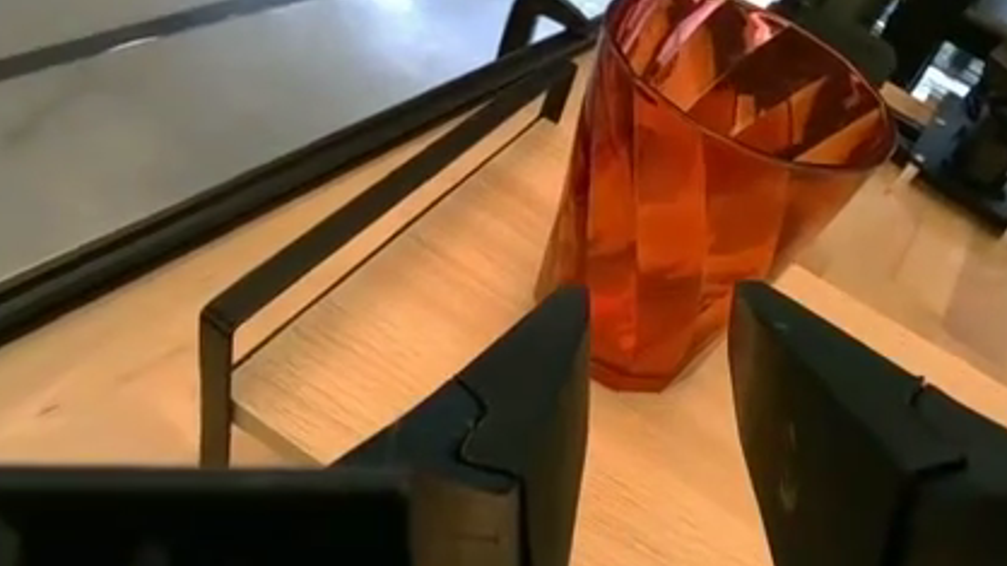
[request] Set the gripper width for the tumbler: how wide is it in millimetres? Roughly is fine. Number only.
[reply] 74
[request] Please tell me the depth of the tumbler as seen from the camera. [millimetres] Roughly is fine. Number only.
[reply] 210
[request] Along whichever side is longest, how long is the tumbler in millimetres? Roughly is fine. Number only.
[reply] 120
